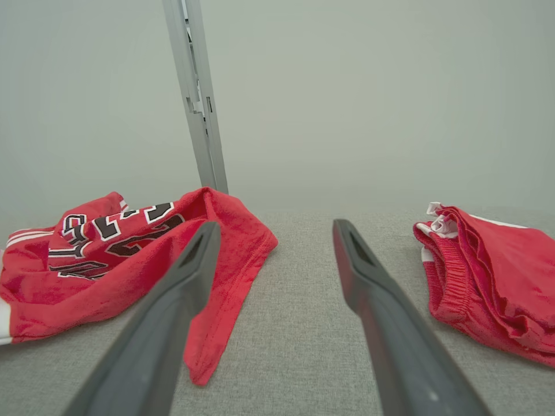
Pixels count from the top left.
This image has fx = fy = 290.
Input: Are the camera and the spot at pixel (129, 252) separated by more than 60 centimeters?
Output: Nope
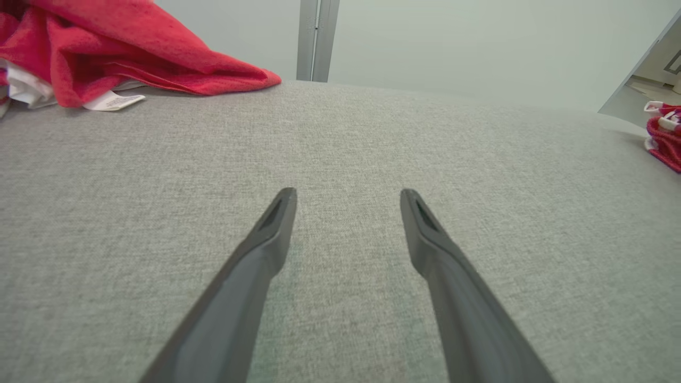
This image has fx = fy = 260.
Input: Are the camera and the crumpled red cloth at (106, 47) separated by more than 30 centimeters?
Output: Nope
